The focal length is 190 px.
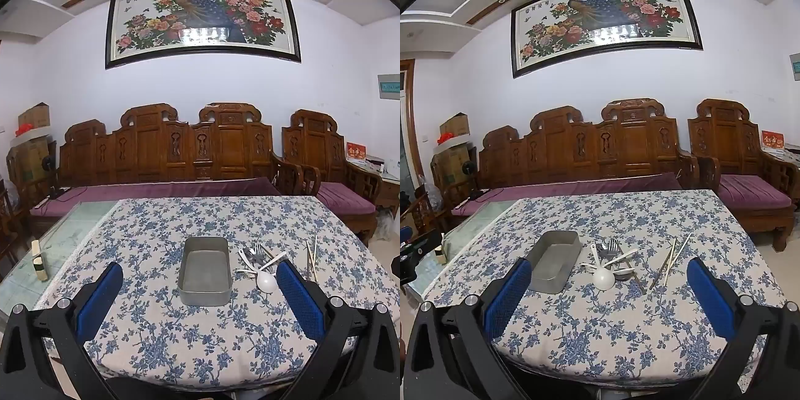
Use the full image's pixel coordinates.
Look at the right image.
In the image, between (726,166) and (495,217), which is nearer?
(495,217)

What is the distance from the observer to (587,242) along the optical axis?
0.602 meters

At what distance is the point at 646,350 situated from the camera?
25.6 cm

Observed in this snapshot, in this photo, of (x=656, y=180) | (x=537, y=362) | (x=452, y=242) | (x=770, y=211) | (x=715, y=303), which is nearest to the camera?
(x=715, y=303)

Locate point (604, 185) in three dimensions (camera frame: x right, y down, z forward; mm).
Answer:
(35, -104, 1407)

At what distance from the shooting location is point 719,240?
498 millimetres

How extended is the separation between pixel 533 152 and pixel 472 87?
1.348m

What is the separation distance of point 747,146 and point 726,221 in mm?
1177

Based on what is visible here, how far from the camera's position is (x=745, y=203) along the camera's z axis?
851mm

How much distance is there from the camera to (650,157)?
147.9 cm

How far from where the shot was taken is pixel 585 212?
2.652 ft

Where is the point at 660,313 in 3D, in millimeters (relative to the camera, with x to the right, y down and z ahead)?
(122, 235, 327)

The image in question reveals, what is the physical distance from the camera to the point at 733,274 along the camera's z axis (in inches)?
14.31

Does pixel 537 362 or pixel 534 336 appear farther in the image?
pixel 534 336

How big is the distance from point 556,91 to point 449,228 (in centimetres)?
175.7

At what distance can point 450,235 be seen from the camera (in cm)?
77.9

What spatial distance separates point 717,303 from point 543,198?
104.5cm
